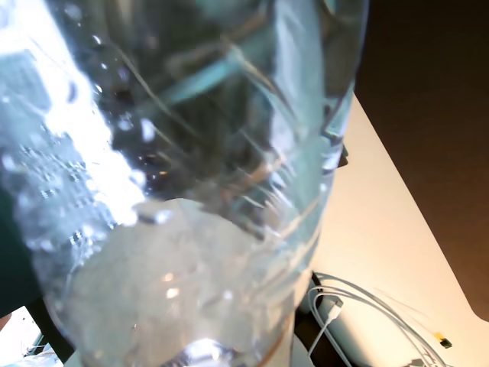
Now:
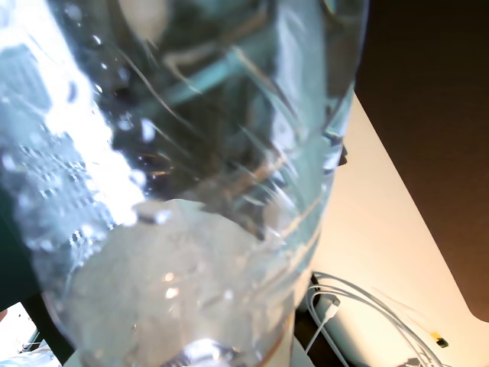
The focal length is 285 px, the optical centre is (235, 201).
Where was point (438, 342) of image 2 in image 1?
[441, 343]
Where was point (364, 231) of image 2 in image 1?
[366, 232]
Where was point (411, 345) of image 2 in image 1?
[415, 346]
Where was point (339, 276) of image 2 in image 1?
[341, 277]
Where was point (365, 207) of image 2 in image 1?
[366, 208]
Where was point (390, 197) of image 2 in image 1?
[391, 198]
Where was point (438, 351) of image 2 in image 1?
[441, 352]
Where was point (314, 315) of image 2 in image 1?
[317, 316]
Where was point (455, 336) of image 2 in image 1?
[458, 336]
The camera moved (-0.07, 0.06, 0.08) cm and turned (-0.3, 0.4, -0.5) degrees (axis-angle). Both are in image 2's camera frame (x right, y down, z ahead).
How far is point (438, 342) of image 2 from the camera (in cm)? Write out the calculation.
Same point in image 1: (441, 343)
Lens distortion: small
Corrected for the turn = (441, 343) rotated by (0.3, -0.4, 0.5) degrees = (436, 342)
Disparity in x = 436 − 438 = -2 px, too small to triangulate
Depth by eye ≈ 25.9 cm
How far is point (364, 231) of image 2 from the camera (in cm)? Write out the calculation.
Same point in image 1: (366, 232)
Lens distortion: small
Corrected for the turn = (366, 232) rotated by (0.3, -0.4, 0.5) degrees = (363, 232)
Disparity in x = 363 − 364 = -1 px, too small to triangulate
Depth by eye ≈ 26.7 cm
